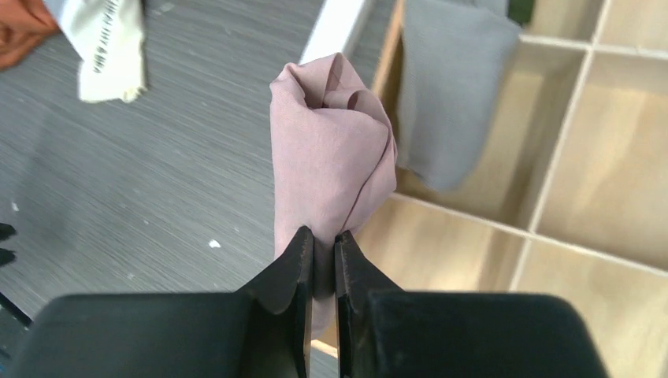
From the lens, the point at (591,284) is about 219 mm away.
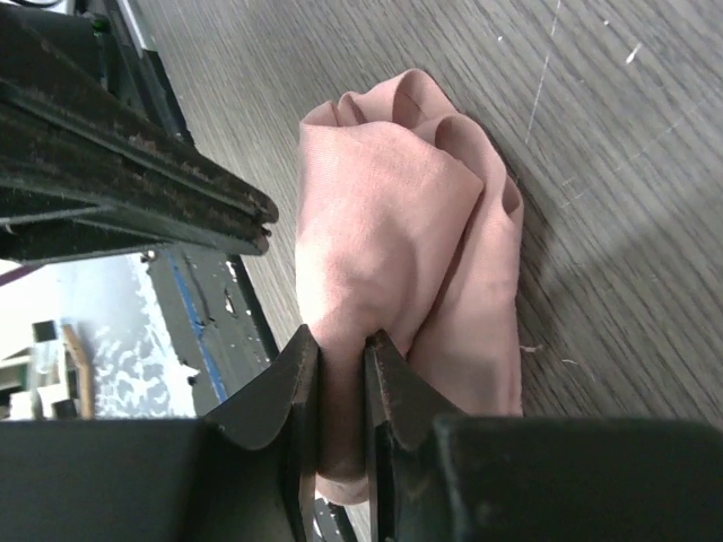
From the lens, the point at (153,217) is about 111 mm away.
